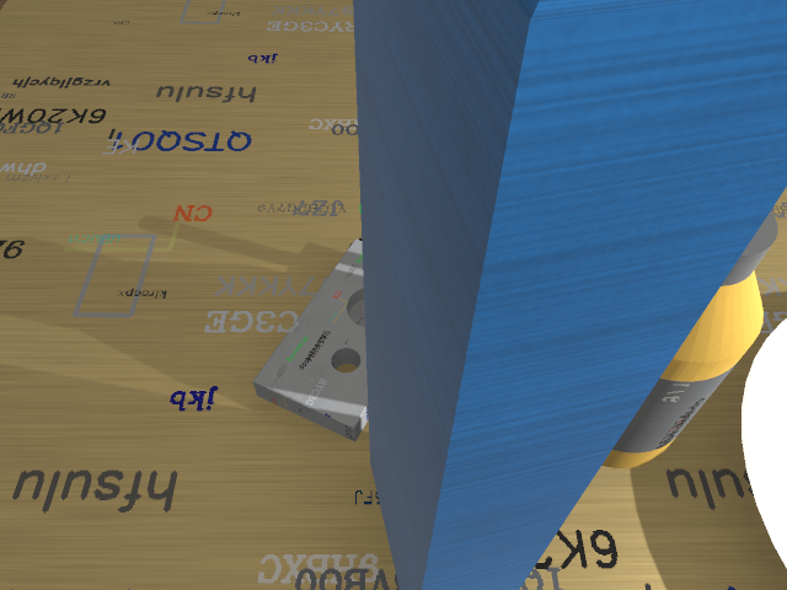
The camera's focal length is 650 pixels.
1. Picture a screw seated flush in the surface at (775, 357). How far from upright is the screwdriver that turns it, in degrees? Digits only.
41
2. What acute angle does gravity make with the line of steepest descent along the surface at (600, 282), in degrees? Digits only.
0
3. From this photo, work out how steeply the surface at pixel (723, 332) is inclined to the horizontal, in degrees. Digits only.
59
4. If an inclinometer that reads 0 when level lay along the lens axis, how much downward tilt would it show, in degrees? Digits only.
52
